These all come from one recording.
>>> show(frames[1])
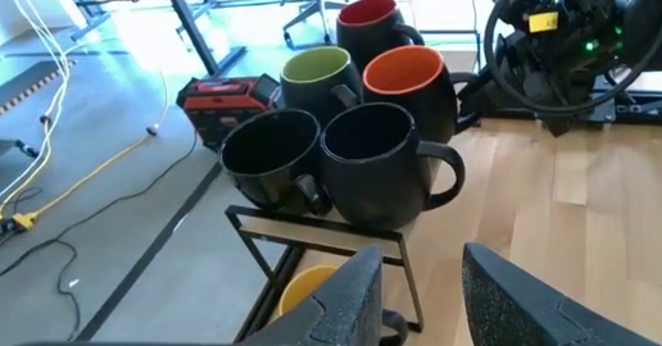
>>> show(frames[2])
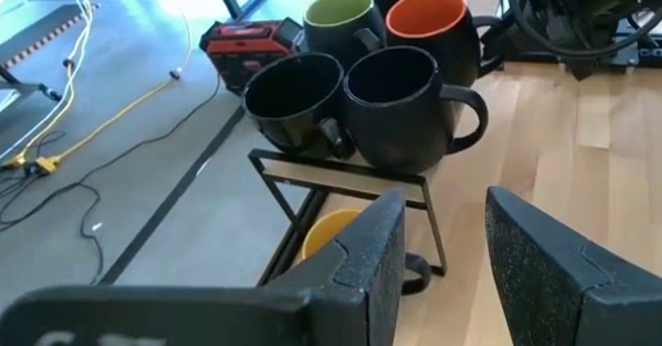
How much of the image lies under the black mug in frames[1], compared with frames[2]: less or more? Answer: Less
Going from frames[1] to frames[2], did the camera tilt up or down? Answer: Down
